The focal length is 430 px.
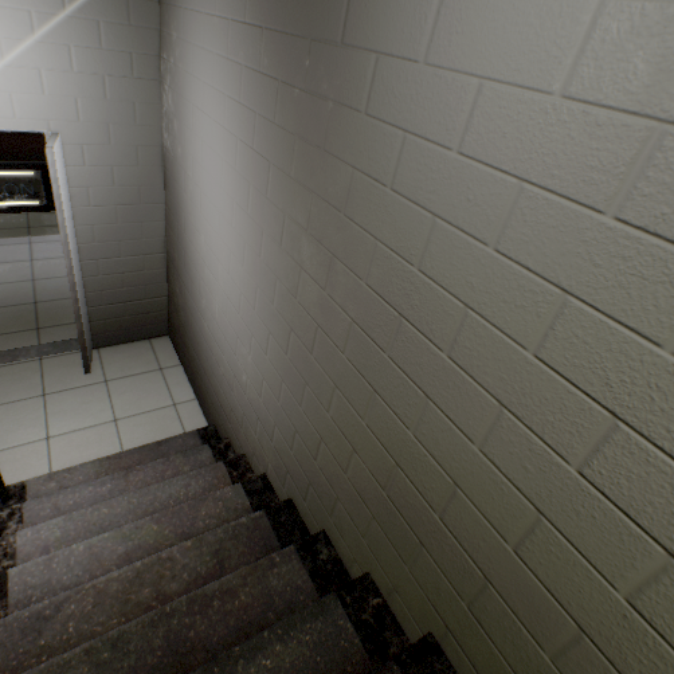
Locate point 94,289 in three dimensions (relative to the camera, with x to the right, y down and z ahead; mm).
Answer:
(-2258, -449, 3812)

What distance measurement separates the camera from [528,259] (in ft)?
3.20

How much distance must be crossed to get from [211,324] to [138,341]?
1730mm

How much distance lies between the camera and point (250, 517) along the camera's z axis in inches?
90.2

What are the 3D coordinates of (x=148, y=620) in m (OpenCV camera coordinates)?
(-0.74, 1.09, 1.70)

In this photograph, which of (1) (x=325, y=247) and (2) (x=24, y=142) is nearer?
(1) (x=325, y=247)

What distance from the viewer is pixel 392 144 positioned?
1238mm

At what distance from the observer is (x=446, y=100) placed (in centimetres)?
106

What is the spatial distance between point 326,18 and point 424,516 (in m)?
1.68

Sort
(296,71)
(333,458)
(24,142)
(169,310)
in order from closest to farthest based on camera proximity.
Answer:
(296,71) < (333,458) < (169,310) < (24,142)

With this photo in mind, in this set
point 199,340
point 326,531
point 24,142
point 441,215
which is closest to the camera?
point 441,215

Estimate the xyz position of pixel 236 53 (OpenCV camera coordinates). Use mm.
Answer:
(-485, -1373, 1950)

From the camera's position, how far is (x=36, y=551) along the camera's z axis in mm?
2251

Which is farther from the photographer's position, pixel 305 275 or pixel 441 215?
pixel 305 275

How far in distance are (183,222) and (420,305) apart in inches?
103

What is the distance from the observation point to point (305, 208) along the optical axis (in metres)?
1.71

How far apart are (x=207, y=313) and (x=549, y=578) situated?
2645 millimetres

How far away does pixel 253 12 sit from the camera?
5.74ft

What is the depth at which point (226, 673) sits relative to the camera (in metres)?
1.49

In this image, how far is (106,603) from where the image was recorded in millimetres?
1856

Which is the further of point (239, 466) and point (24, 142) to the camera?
point (24, 142)

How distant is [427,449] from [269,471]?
1.52m

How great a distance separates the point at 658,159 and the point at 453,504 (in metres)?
1.02
